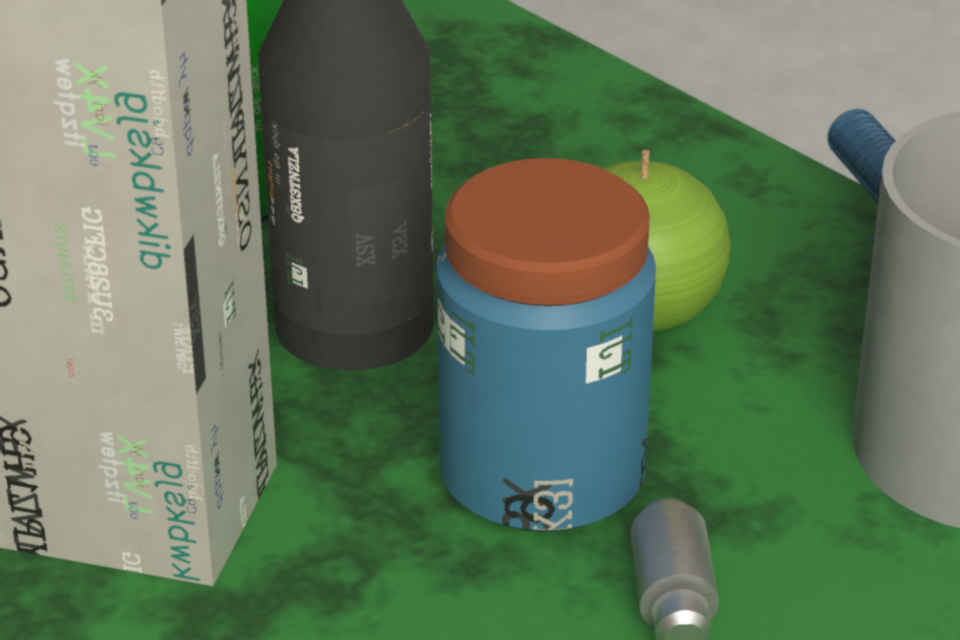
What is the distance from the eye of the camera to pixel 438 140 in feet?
3.006

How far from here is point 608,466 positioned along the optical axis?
0.715m

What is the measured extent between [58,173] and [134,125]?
0.097ft

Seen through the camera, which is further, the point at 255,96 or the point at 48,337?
the point at 255,96

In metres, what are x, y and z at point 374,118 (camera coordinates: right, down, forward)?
(-0.033, -0.063, 0.742)

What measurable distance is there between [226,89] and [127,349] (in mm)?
78

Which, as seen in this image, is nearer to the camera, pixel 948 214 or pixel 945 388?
pixel 945 388

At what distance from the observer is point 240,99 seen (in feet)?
2.186

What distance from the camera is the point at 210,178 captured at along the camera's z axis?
0.651m

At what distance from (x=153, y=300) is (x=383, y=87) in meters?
0.124

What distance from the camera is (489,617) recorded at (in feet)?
2.292

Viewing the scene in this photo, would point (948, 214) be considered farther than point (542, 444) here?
Yes

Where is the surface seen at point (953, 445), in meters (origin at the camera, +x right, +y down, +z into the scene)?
(0.142, 0.038, 0.715)

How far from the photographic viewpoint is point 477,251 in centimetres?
67.6

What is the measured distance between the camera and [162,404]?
0.672 metres

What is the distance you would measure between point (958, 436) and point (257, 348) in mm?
212

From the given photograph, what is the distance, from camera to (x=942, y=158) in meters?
0.742

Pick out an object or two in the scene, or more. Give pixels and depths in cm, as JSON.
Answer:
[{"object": "plug", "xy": [674, 570], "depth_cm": 68.1}]
